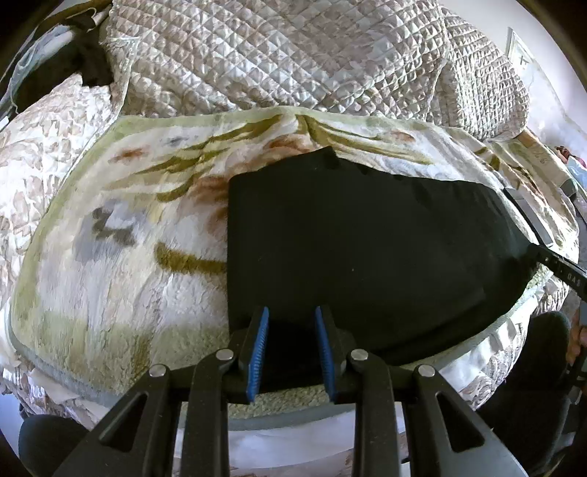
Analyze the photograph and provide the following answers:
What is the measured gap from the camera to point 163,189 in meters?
0.220

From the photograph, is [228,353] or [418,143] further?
[418,143]

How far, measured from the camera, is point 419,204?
214 millimetres

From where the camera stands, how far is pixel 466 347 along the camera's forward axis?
13.1cm

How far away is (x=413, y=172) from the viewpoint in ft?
0.923

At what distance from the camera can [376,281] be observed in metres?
0.143

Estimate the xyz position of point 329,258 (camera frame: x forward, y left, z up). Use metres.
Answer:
(0.152, -0.027, -0.005)

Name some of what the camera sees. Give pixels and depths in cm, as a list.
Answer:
- black pants (367, 250): 16.0 cm
- fuzzy blanket (110, 264): 14.7 cm

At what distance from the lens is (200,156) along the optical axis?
267 millimetres

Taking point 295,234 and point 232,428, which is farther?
point 295,234

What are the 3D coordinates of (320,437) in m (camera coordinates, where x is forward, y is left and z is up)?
(0.105, -0.019, -0.116)

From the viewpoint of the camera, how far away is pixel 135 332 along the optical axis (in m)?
0.121

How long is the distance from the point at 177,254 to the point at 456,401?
0.197m

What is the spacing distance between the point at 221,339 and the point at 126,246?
0.123 metres

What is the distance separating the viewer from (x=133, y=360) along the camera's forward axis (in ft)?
0.358

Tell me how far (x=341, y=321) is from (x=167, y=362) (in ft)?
0.364

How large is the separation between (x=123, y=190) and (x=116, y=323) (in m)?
0.167
